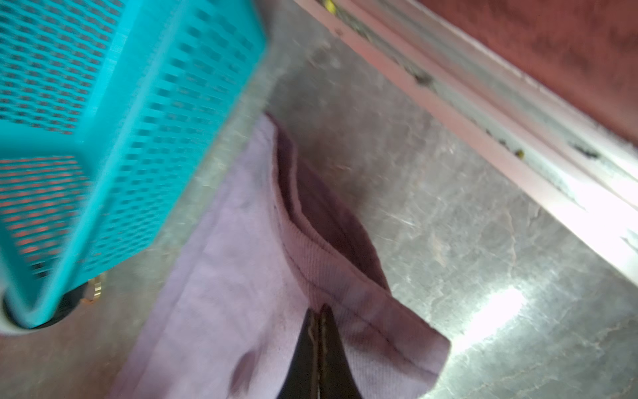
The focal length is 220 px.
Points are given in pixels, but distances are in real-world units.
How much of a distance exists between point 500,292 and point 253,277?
21.3 centimetres

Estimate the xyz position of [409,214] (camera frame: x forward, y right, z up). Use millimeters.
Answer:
(182, 76, -14)

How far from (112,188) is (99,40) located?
23.5 cm

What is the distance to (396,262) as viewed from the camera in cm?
18.7

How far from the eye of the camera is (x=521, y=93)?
19.3cm

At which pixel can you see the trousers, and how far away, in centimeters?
[241, 275], 24.0 centimeters

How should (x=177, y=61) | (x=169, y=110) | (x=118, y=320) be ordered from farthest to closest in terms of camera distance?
(x=118, y=320) > (x=169, y=110) > (x=177, y=61)

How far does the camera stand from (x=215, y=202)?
0.250m

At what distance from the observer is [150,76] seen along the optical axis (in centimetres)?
13.1

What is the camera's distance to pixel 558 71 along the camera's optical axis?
167 mm

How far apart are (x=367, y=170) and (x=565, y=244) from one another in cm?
13.9

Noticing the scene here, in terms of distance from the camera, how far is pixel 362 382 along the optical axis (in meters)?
0.099

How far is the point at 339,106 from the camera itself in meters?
0.198

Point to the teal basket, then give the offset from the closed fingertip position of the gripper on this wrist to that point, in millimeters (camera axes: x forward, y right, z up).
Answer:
(138, 138), offset (60, -124, 88)

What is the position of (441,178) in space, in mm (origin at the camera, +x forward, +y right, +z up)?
(173, 97, 12)

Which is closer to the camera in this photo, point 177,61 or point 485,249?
point 177,61

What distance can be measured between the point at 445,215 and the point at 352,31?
177 millimetres

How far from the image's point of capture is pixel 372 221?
19.2 centimetres

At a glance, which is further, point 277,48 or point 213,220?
point 213,220
